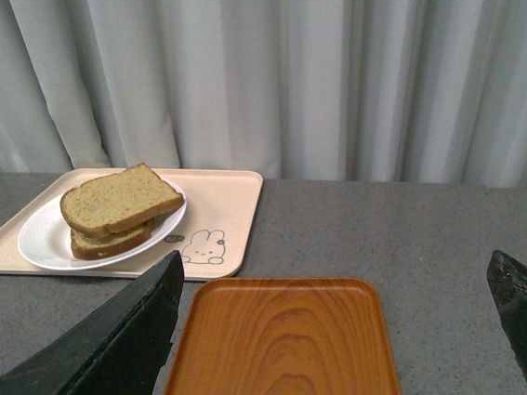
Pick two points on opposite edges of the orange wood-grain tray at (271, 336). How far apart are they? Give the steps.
Real size ≈ 21.7 cm
Edge pixels: (182, 336), (387, 336)
Size in the image = 387 − 182 = 205 px
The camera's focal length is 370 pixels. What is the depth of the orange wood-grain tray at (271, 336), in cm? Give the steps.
Depth = focal length × real size ÷ size in the image = 370 × 21.7 ÷ 205 = 39.2 cm
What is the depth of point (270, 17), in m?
0.552
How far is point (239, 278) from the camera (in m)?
0.455
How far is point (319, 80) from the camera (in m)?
0.596
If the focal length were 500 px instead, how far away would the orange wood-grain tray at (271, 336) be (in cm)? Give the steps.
Depth = focal length × real size ÷ size in the image = 500 × 21.7 ÷ 205 = 52.9 cm
